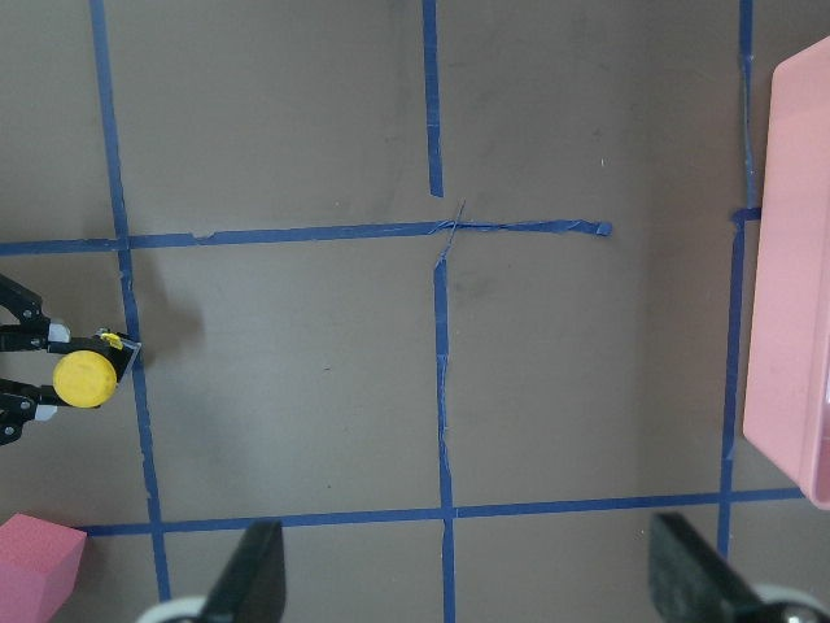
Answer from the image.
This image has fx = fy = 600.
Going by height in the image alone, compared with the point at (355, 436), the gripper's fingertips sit lower.
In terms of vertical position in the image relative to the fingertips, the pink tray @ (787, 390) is further up.
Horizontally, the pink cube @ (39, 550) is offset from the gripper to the left.
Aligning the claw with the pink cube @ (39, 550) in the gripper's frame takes 0.308 m to the left and 0.158 m down.
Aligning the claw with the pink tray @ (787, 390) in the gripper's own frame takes 0.251 m to the right and 0.025 m down.
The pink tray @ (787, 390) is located 0.371 m from the end effector's fingertips.
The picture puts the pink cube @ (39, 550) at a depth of 0.465 m.
